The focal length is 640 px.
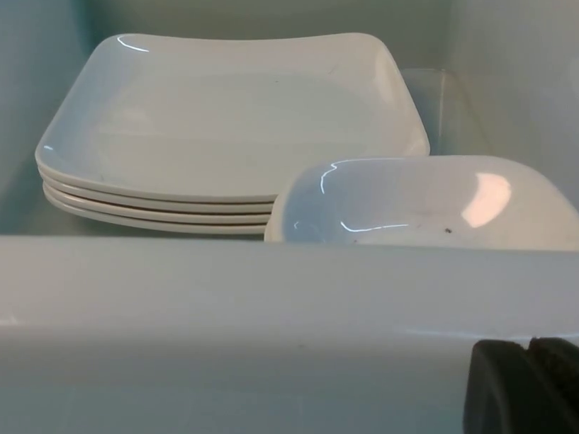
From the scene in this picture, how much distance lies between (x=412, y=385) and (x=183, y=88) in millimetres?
385

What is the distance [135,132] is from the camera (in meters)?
0.431

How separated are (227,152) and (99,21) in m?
0.229

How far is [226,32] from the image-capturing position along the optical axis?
56.8 cm

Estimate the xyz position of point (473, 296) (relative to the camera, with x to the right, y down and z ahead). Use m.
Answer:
(0.039, 0.017, 0.136)

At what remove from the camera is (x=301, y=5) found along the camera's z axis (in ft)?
1.830

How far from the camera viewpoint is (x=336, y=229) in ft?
0.992

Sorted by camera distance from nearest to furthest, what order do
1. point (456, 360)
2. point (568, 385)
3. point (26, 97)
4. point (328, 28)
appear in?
1. point (568, 385)
2. point (456, 360)
3. point (26, 97)
4. point (328, 28)

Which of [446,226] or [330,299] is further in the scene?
[446,226]

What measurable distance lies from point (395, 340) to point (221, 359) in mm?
35

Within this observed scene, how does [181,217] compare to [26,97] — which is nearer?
[181,217]

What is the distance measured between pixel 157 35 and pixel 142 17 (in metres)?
0.051

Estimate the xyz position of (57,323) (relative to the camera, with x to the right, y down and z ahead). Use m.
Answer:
(-0.047, 0.022, 0.129)

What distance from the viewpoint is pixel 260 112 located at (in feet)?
1.506

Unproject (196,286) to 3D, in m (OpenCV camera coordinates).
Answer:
(-0.020, 0.015, 0.137)

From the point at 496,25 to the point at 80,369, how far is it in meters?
0.453

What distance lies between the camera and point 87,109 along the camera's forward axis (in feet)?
1.456

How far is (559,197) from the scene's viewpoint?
0.291 metres

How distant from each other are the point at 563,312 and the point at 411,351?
0.108ft

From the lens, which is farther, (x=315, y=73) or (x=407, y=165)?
(x=315, y=73)

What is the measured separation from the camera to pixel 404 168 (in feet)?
1.047

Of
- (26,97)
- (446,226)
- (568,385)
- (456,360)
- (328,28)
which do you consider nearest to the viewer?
(568,385)

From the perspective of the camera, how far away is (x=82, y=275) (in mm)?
138
